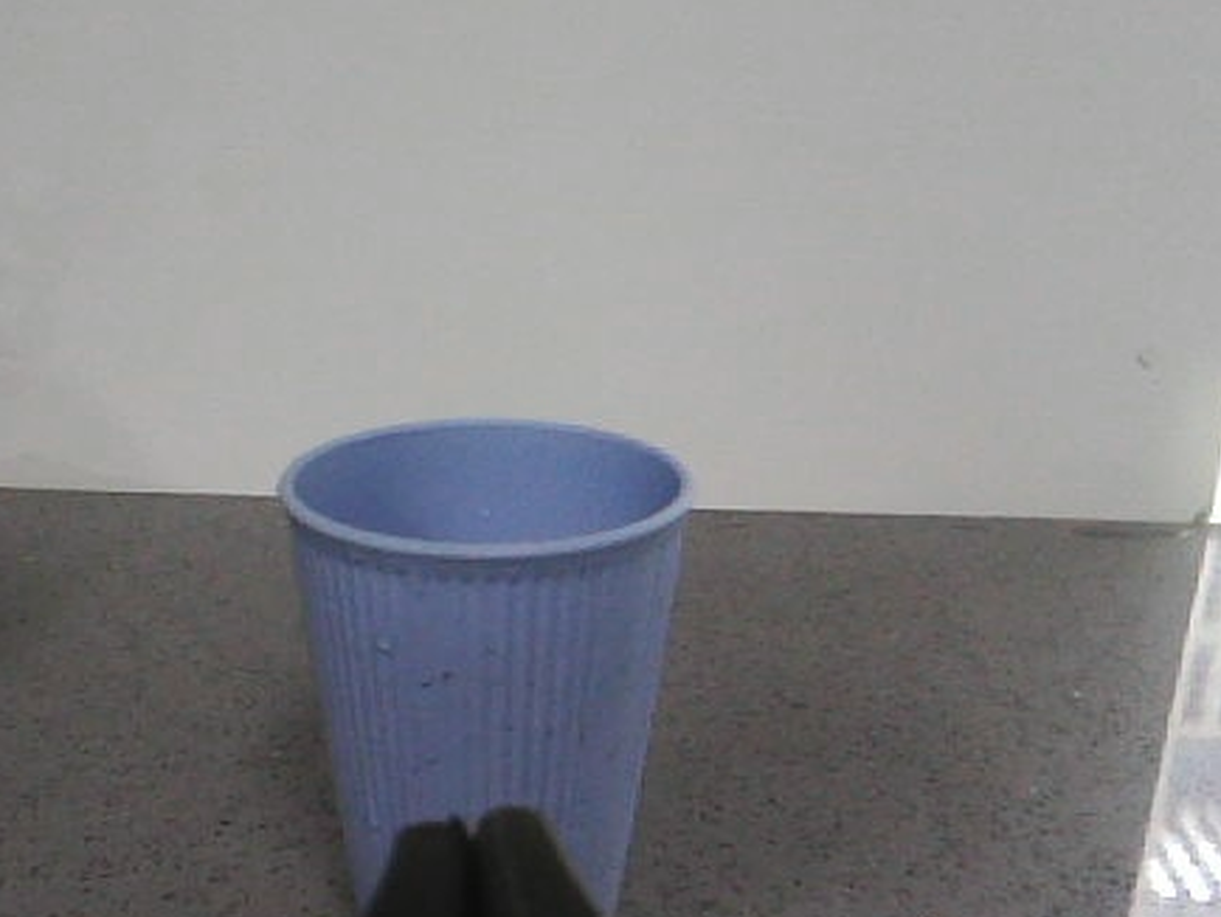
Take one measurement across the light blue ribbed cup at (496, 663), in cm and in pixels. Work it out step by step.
Actual size ≈ 6.6 cm
Opposite edges: (313, 657), (658, 670)
Size in the image = √((658 − 313)² + (670 − 657)²) = 345 px
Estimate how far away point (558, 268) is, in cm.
53.4
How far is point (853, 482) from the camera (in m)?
0.551
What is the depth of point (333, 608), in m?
0.251
